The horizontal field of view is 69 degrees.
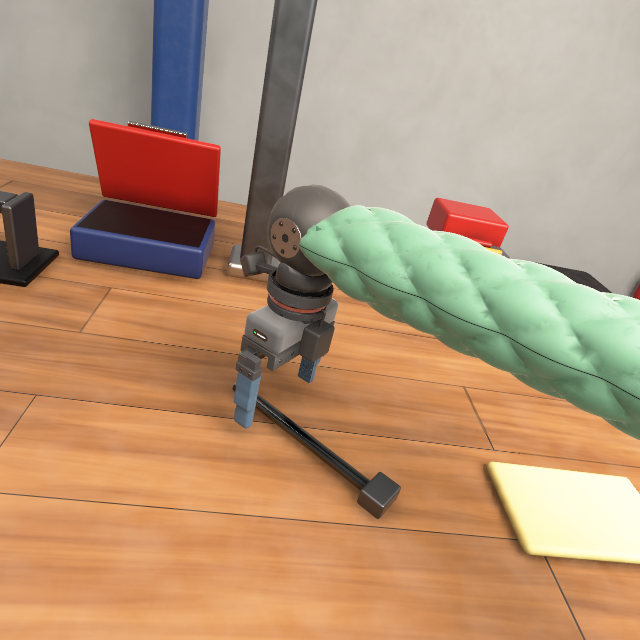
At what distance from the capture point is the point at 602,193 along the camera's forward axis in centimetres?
227.0

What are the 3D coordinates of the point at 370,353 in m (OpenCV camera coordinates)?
(0.081, 0.054, 0.752)

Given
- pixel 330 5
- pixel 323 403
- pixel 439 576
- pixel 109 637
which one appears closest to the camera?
pixel 109 637

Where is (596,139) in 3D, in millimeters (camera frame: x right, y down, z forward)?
(1263, -824, 2133)

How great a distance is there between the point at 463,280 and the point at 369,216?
10.3 centimetres

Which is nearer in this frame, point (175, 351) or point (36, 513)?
point (36, 513)

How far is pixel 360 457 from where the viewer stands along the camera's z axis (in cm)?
55.7

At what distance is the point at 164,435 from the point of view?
52.2 cm

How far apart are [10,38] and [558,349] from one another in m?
2.32

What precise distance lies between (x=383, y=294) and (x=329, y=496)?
24.4cm

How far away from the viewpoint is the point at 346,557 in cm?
44.5

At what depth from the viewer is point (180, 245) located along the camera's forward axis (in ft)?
2.63

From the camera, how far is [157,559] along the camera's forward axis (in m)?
0.41

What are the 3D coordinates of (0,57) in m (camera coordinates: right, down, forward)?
(-1.267, -1.041, 1.853)

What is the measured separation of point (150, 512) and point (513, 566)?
36.5 centimetres

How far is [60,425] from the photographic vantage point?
50.4 centimetres

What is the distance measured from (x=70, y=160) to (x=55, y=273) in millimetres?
1610

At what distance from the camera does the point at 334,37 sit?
1.87 metres

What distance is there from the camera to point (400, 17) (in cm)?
184.7

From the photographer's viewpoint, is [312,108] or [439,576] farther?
[312,108]

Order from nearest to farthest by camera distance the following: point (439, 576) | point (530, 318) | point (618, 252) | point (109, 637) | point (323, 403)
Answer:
1. point (530, 318)
2. point (109, 637)
3. point (439, 576)
4. point (323, 403)
5. point (618, 252)

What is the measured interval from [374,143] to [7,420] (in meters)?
1.92

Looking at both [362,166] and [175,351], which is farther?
[362,166]
